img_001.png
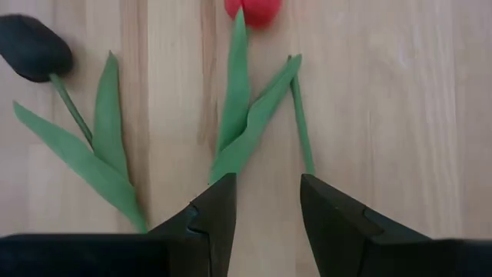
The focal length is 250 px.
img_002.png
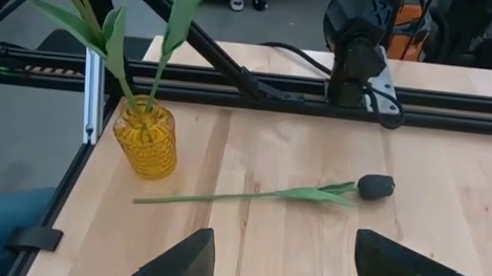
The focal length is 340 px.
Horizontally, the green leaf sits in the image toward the left.
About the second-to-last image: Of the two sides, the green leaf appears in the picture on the left.
